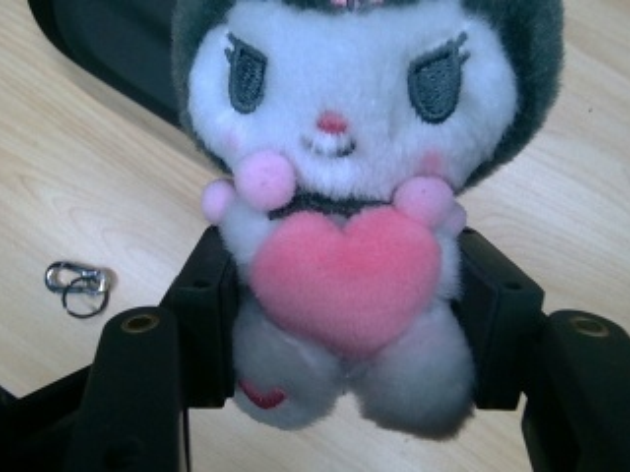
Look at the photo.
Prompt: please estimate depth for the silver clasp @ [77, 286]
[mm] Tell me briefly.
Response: The range from the camera to the silver clasp @ [77, 286] is 303 millimetres.

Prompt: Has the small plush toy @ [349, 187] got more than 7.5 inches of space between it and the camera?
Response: no

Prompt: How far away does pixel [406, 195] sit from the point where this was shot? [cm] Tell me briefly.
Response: The distance between the lens and pixel [406, 195] is 7.9 centimetres.

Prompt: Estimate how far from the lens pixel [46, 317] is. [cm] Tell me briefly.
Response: Pixel [46, 317] appears at a camera distance of 30.5 centimetres.

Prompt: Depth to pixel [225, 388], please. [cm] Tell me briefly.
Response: In camera coordinates, pixel [225, 388] has a depth of 8.1 centimetres.

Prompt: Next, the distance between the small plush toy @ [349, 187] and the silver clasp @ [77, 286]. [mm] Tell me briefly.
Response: From the small plush toy @ [349, 187] to the silver clasp @ [77, 286] it is 290 millimetres.

